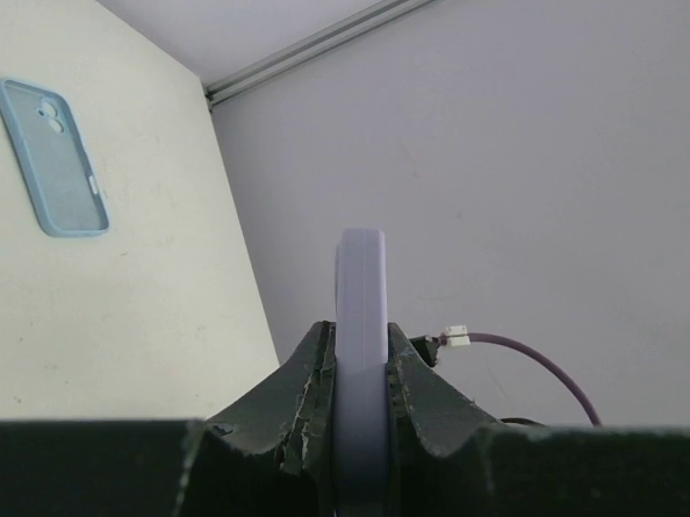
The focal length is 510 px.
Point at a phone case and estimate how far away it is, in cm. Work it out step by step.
Location: (57, 172)
Edges: (25, 82), (79, 236)
Apparent size = √((79 - 25)² + (236 - 82)²) = 163 px
True size ≈ 16.0 cm
Distance from the camera = focal length × true size / apparent size = 510 × 16.0 / 163 = 50.1 cm
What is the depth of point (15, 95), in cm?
47.0
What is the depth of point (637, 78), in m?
0.764
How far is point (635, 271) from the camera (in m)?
0.752
